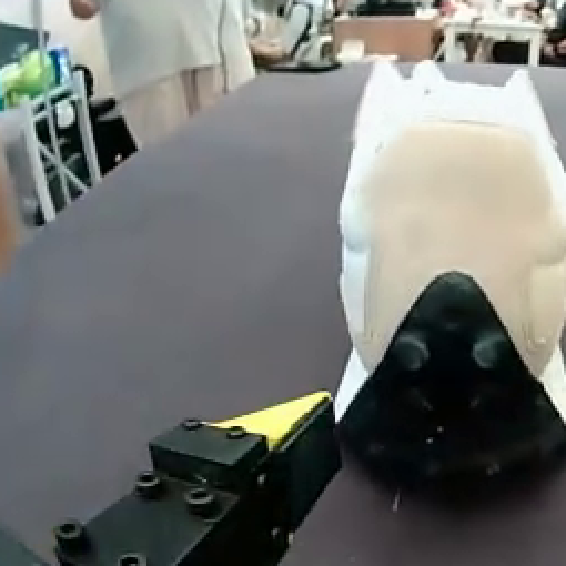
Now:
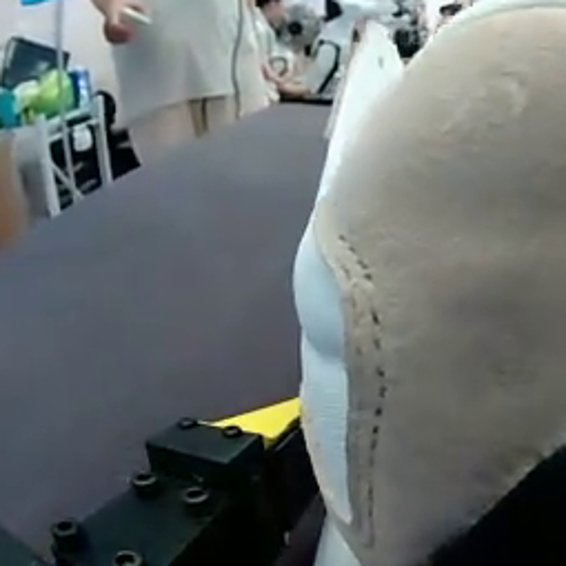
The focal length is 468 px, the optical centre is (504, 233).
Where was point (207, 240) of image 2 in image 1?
[235, 202]
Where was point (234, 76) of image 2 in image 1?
[220, 47]
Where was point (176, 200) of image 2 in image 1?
[197, 170]
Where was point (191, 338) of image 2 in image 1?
[243, 273]
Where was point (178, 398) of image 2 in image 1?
[242, 313]
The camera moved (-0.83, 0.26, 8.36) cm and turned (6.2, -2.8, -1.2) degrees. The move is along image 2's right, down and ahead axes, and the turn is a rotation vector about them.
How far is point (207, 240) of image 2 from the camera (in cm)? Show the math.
Same point in image 1: (235, 202)
Lens distortion: too large to triangulate
Estimated depth ~ 25.3 cm
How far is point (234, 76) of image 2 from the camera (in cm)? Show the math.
Same point in image 1: (220, 47)
Lens distortion: too large to triangulate
Estimated depth ~ 93.5 cm
